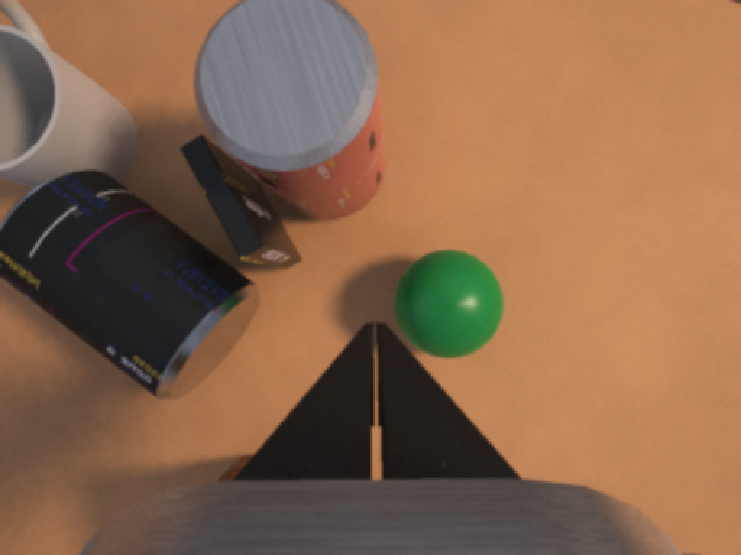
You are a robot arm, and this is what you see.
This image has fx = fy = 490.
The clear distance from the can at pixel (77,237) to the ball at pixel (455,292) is 0.072 m.
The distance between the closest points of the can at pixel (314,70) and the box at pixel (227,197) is 0.009 m.
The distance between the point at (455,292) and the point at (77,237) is 0.175 m.
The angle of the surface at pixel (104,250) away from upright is 68 degrees.
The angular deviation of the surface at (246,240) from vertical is 90 degrees.
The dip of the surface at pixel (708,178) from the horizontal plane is 0 degrees.
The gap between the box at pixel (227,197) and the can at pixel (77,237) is 0.013 m.
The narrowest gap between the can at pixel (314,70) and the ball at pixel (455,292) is 0.044 m.
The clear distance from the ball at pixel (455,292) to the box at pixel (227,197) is 0.058 m.
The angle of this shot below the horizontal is 86 degrees.
